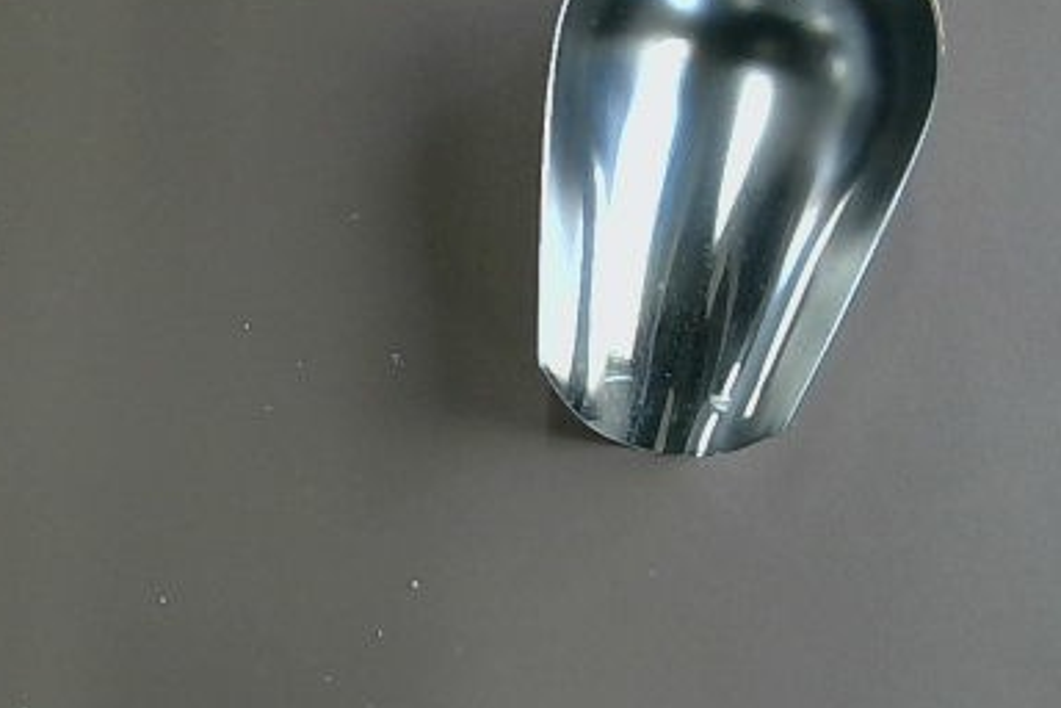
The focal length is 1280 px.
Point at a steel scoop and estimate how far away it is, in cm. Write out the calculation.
Pixel: (744, 53)
Opposite edges: (548, 96), (921, 137)
Size in the image = √((921 − 548)² + (137 − 96)²) = 375 px
Physical size ≈ 9.4 cm
Depth = focal length × physical size ÷ size in the image = 1280 × 9.4 ÷ 375 = 32.1 cm
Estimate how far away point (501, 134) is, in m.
0.360
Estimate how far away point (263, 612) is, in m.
0.349
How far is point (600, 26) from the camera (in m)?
0.327
